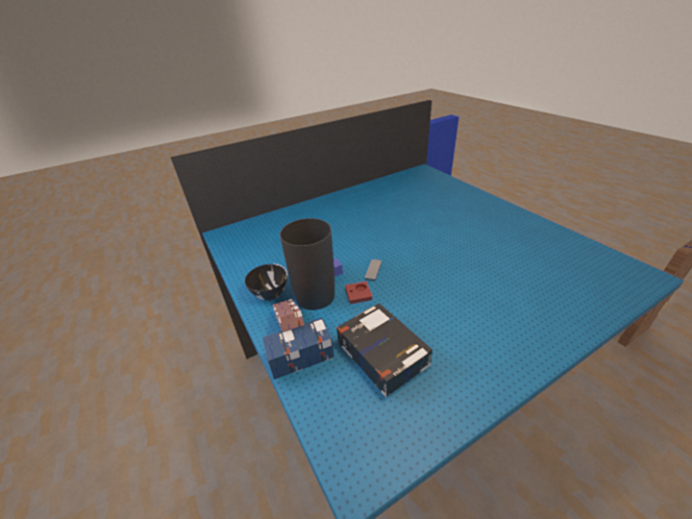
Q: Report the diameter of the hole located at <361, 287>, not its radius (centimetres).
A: 3.0 centimetres.
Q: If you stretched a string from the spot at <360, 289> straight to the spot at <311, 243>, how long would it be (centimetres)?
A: 18.3 centimetres.
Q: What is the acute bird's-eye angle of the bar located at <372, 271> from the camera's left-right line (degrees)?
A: 73°.
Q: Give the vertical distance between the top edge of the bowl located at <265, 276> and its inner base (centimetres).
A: 5.5 centimetres.
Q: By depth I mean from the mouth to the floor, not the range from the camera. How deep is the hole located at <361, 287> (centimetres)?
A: 1.1 centimetres.
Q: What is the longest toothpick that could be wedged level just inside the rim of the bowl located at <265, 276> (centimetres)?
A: 11.0 centimetres.
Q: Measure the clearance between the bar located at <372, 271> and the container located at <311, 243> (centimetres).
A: 9.3 centimetres.
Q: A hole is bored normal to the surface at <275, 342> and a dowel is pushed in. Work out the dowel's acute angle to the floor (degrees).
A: 90°.
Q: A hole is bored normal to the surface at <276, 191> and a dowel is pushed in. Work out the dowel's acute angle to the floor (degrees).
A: 0°.
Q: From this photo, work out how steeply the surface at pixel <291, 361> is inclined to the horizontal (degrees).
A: 90°.
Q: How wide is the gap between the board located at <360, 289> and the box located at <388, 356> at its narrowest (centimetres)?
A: 6.7 centimetres.
